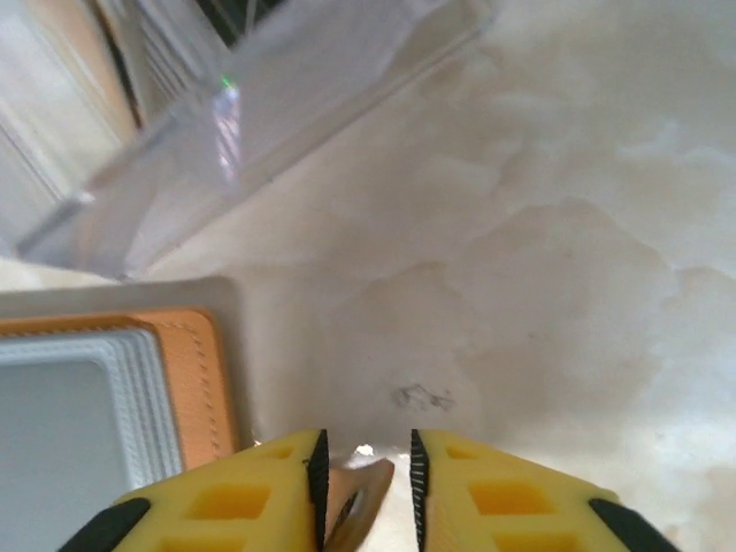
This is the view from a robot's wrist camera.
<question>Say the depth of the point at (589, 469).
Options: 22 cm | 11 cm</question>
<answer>11 cm</answer>
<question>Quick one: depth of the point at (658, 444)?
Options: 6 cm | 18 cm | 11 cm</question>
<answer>11 cm</answer>
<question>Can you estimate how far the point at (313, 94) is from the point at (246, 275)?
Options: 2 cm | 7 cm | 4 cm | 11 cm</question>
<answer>4 cm</answer>
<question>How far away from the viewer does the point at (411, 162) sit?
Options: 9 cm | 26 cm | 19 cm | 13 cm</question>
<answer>9 cm</answer>
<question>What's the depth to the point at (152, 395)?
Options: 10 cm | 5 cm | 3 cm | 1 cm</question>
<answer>10 cm</answer>
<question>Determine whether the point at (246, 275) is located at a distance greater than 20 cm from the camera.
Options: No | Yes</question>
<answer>No</answer>
